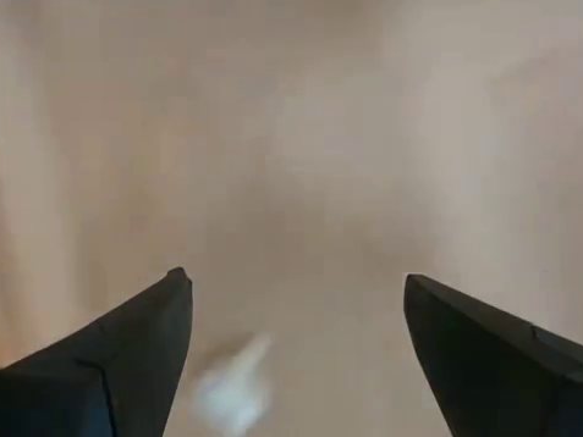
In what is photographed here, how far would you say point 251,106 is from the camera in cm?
20.3

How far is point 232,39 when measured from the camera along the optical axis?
0.20 meters

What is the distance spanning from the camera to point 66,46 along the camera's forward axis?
20.5 cm

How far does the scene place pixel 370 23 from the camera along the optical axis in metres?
0.20

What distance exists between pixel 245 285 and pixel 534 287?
145 mm

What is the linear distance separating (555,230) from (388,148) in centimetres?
9.0

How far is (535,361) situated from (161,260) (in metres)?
0.18

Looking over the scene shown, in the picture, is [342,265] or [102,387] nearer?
[102,387]

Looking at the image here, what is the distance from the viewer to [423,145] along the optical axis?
200 millimetres

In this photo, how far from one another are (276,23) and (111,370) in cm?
18.7

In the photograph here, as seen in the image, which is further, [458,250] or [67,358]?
[458,250]

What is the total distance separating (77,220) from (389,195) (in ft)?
0.55

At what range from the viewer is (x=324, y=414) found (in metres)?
0.21

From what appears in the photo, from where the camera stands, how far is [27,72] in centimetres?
20.7

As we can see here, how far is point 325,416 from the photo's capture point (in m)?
0.21

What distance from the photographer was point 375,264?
0.20m

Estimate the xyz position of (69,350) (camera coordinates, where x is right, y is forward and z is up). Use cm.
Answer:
(-3.5, 6.0, -2.1)

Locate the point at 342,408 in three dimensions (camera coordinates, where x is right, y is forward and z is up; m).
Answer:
(0.027, 0.210, -0.100)

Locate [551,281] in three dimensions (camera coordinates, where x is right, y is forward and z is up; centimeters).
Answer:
(12.8, 20.2, -3.1)

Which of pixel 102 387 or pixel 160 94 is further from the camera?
pixel 160 94

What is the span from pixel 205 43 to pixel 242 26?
0.02m
